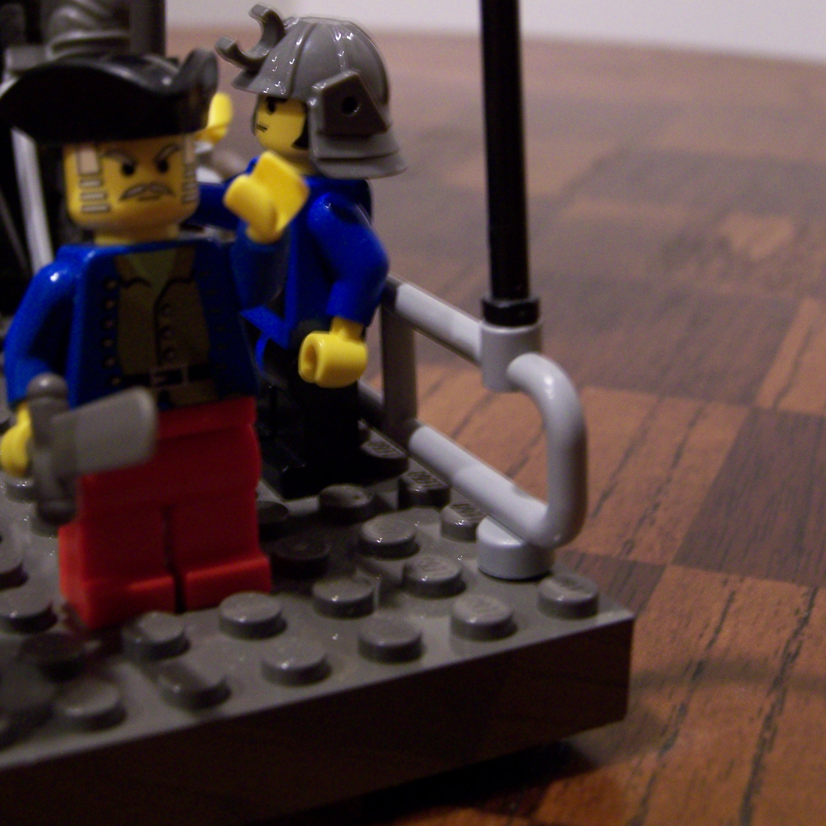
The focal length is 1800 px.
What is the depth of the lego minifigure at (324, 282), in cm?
16.5
